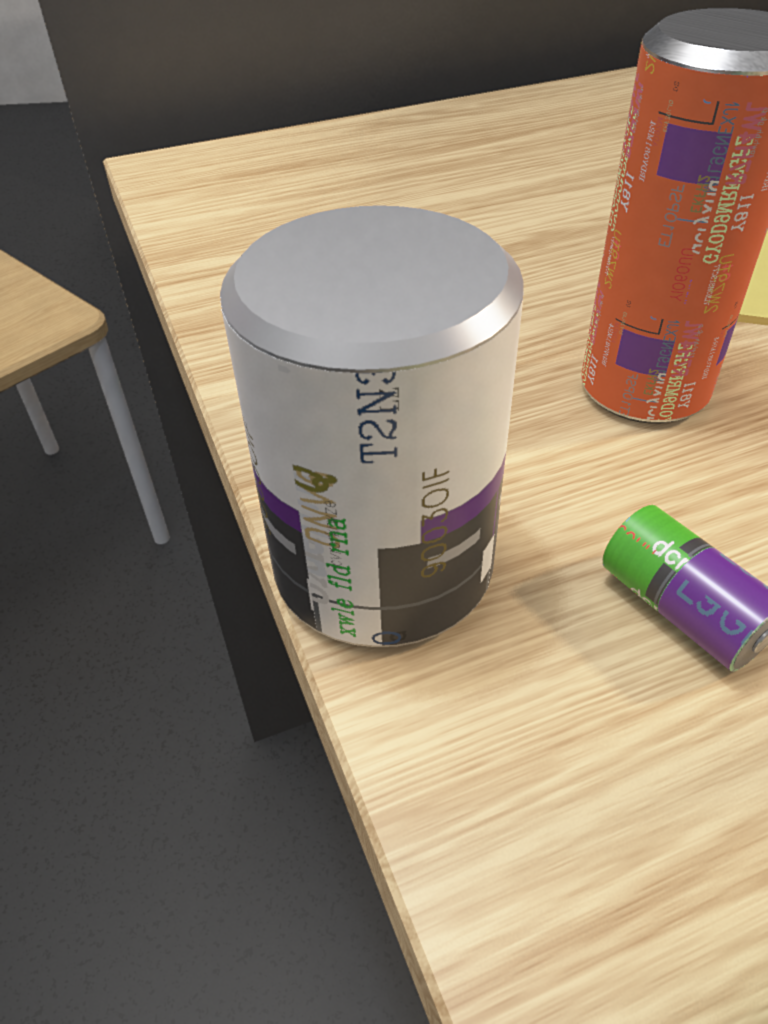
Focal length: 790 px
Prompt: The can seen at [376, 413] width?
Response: 70 millimeters

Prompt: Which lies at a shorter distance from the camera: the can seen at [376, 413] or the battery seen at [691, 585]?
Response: the can

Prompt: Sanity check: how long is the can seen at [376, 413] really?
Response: 125 millimeters

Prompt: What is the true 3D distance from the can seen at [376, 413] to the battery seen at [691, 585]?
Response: 115 millimeters

